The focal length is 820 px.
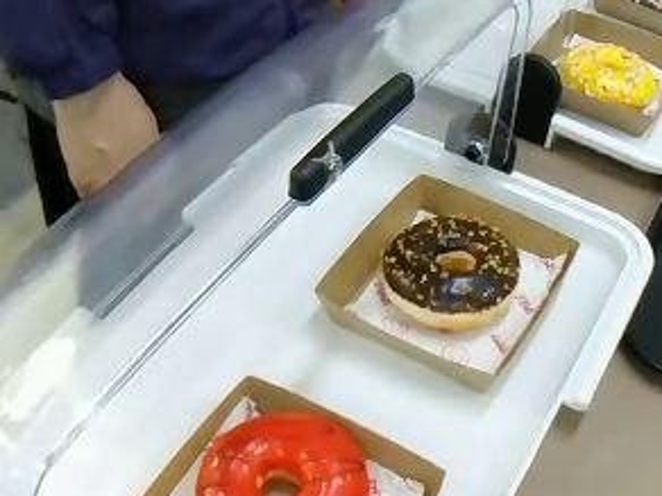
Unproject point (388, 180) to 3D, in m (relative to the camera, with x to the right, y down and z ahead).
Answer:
(0.043, -0.052, 0.630)

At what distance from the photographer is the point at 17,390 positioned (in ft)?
0.989

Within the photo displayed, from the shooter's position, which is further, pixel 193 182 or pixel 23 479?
pixel 193 182

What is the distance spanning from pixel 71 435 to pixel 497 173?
1.383ft

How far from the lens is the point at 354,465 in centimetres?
42.7

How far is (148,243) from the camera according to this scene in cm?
35.1

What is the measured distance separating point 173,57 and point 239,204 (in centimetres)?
39.4

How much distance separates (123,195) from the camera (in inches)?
14.64

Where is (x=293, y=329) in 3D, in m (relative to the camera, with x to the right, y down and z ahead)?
(-0.025, 0.052, 0.534)

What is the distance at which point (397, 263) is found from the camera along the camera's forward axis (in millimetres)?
548

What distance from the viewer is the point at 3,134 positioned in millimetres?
2012

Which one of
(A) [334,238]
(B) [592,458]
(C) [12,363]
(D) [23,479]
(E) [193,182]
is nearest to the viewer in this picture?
(D) [23,479]

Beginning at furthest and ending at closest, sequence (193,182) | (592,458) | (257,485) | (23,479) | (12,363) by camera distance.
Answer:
(592,458) → (257,485) → (193,182) → (12,363) → (23,479)

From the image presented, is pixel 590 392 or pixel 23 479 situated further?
pixel 590 392

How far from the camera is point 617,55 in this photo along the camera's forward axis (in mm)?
739

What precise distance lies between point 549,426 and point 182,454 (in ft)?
0.706

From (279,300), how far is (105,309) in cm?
23.5

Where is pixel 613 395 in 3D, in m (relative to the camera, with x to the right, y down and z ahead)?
(0.182, 0.095, 0.505)

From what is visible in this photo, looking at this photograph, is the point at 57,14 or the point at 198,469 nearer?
the point at 198,469

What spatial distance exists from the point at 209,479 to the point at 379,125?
0.667ft

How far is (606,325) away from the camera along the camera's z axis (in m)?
0.520

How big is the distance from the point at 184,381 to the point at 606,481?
0.266 meters

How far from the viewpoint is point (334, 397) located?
1.623 ft
